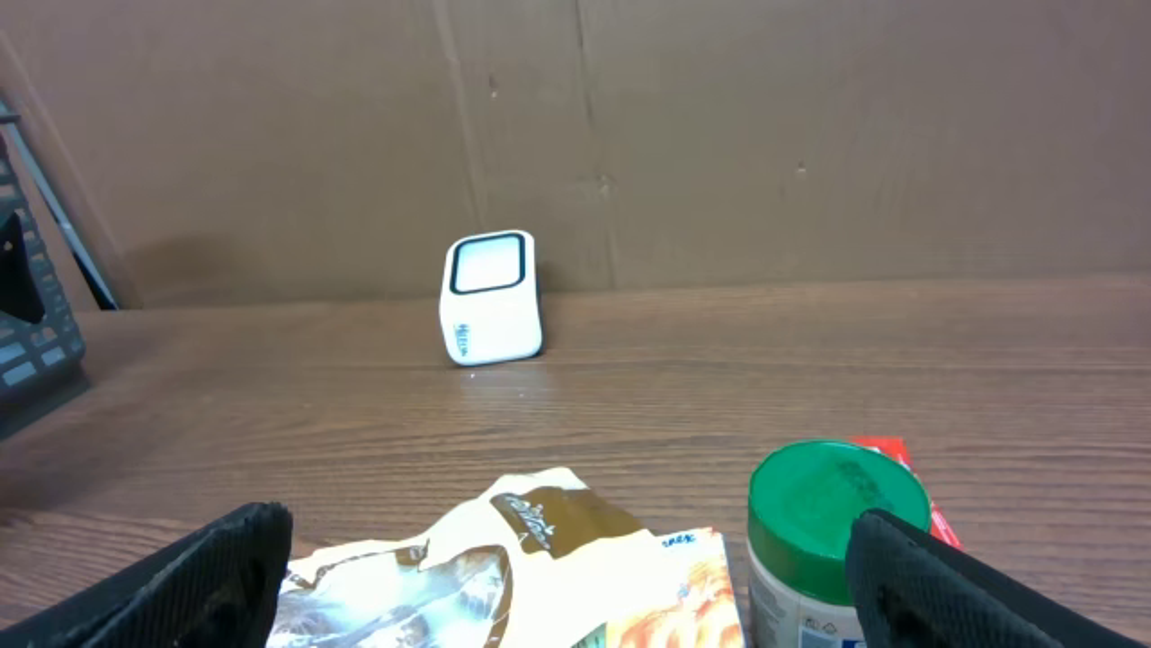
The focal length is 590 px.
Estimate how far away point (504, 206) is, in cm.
64.4
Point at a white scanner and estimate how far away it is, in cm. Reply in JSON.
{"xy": [490, 296], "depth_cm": 52.6}
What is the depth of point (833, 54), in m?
0.50
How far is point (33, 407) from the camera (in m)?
0.58
